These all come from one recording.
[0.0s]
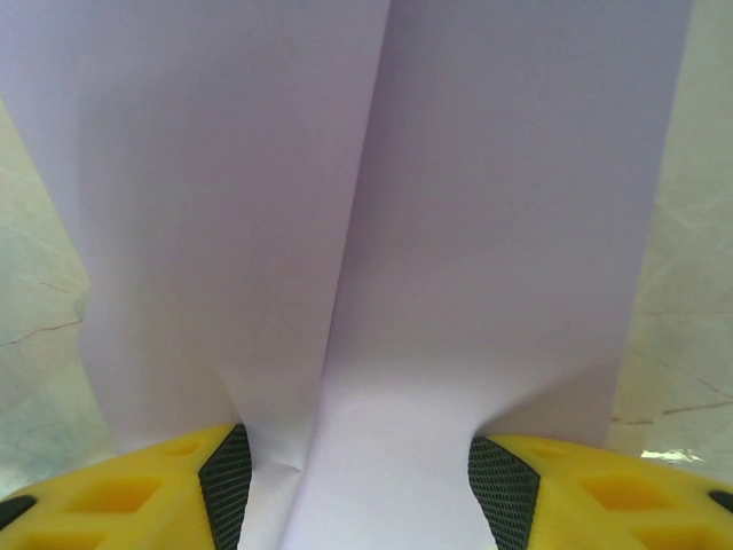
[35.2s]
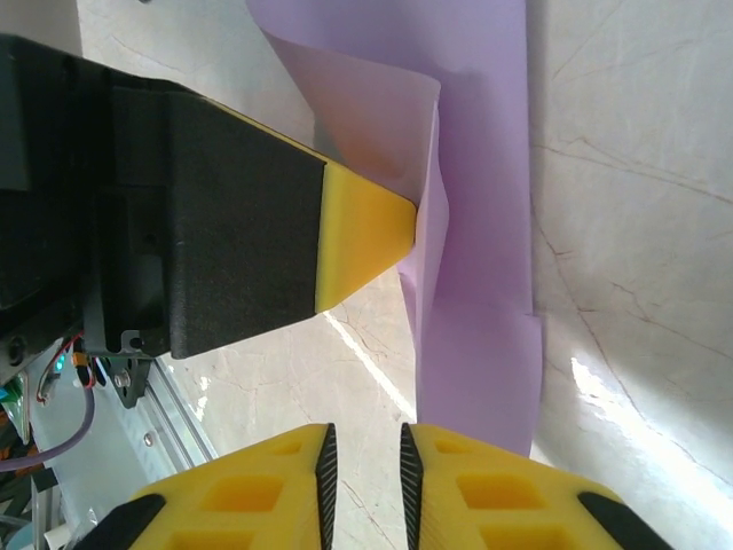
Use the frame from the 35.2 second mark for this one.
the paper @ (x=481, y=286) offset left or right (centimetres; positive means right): 3
